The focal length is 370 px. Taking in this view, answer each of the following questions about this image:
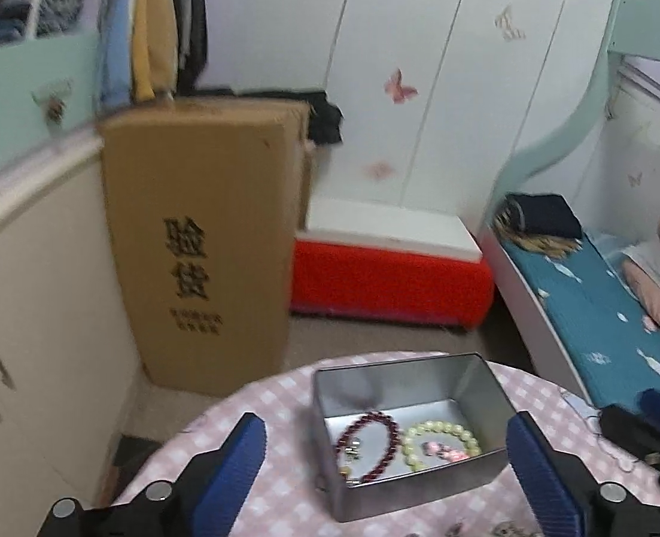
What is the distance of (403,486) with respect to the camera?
20.0 centimetres

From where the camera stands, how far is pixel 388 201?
156.2 centimetres

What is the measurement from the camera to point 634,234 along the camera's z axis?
4.921 feet

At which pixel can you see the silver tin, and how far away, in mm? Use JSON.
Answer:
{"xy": [410, 493], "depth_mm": 211}

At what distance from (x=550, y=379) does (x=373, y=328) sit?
736 millimetres

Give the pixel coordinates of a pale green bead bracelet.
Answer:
(440, 441)

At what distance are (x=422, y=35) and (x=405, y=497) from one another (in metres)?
1.446

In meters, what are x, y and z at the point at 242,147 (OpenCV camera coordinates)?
(-0.181, -0.244, 0.704)

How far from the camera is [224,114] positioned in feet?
2.386

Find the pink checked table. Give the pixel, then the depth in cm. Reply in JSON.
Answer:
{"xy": [279, 397], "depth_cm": 31.4}

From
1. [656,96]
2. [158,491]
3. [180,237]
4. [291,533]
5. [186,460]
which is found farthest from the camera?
[656,96]

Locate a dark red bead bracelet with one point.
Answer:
[369, 452]

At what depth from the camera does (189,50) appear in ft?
3.346

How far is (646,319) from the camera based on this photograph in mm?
1027

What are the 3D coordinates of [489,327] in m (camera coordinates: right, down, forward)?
(0.725, 0.258, 1.557)

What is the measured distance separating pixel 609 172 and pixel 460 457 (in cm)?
174.5

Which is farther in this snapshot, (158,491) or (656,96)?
(656,96)

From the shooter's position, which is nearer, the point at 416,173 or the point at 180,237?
the point at 180,237

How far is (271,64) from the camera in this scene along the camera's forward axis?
1256mm

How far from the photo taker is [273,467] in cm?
25.6

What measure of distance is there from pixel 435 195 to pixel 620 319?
0.913 metres
